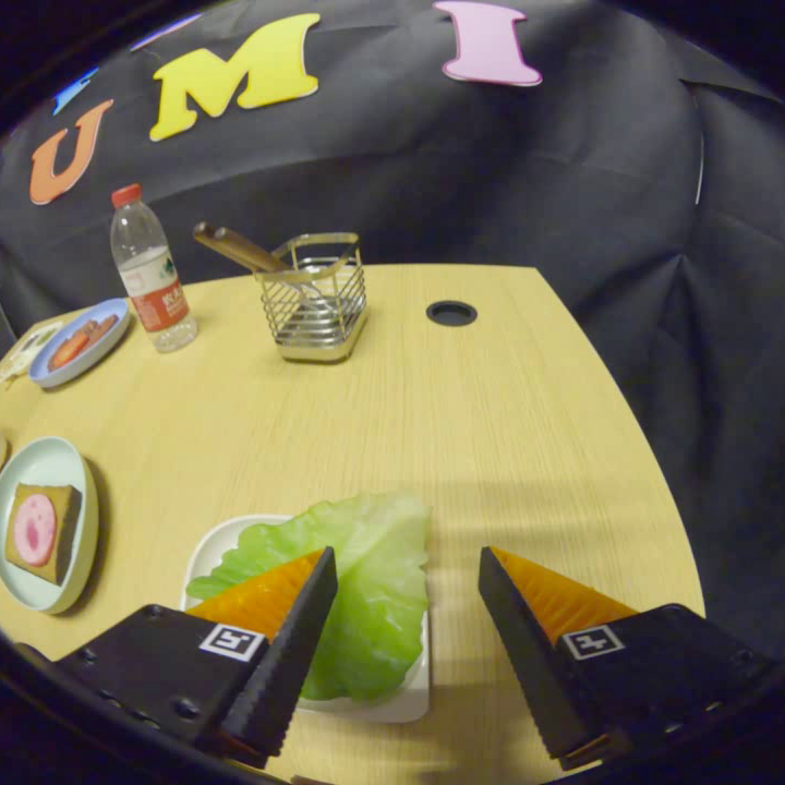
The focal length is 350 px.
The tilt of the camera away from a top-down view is 42°.
